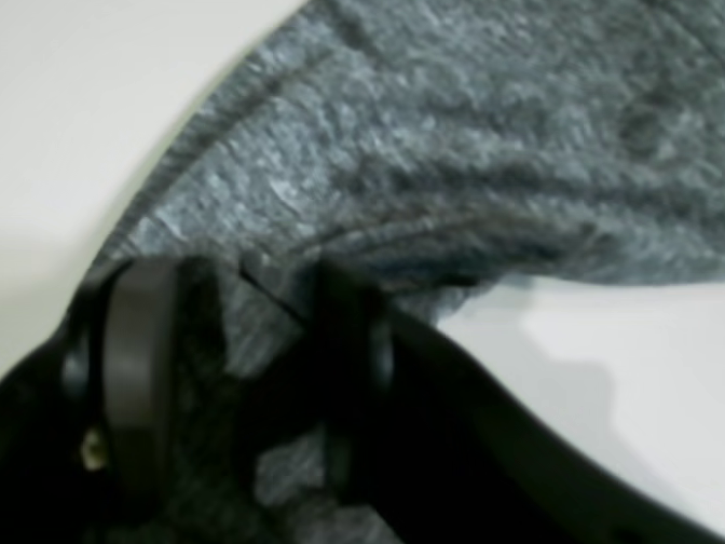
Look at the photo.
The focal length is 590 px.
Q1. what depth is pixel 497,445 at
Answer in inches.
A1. About 2.8 inches

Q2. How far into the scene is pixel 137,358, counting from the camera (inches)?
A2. About 3.1 inches

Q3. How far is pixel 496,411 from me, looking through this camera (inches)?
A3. About 3.0 inches

